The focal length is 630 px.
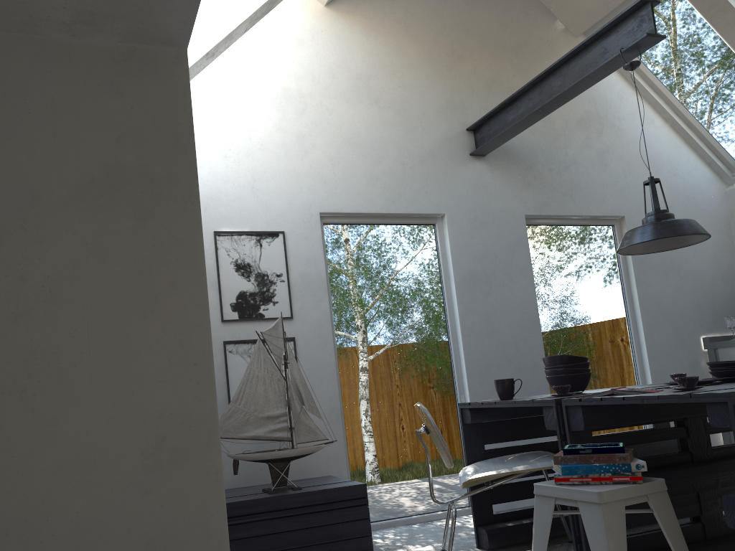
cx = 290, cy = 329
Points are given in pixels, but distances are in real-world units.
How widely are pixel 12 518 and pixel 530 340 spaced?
12.6ft

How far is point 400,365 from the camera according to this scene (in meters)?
4.37

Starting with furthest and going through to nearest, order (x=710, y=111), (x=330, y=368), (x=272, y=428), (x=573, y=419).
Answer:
(x=710, y=111) → (x=330, y=368) → (x=272, y=428) → (x=573, y=419)

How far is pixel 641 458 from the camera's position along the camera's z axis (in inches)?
112

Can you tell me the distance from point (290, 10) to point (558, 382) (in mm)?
3057

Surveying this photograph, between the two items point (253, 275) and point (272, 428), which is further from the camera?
point (253, 275)

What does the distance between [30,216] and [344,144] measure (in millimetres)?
2864

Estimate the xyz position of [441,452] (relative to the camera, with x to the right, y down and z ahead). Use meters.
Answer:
(0.74, 0.61, 3.09)

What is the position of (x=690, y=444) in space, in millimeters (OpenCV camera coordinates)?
(1866, 540, 2936)

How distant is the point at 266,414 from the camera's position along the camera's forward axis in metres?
3.47

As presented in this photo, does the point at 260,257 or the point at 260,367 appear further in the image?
the point at 260,257

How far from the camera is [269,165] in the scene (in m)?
4.17

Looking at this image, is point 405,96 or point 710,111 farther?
point 710,111

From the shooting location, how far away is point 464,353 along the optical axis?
4.44 meters

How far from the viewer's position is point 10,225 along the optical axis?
1915 mm

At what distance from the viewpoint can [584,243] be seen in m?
5.01

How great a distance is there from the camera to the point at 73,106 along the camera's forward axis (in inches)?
79.8

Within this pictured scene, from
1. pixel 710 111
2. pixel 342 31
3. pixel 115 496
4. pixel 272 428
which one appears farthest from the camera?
pixel 710 111

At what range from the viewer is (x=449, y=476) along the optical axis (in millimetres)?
4372

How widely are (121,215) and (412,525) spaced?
3.00 meters

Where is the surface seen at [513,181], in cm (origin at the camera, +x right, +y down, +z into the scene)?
(172, -113, 478)

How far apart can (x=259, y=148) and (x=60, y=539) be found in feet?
9.80

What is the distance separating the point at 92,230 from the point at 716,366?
2.87m
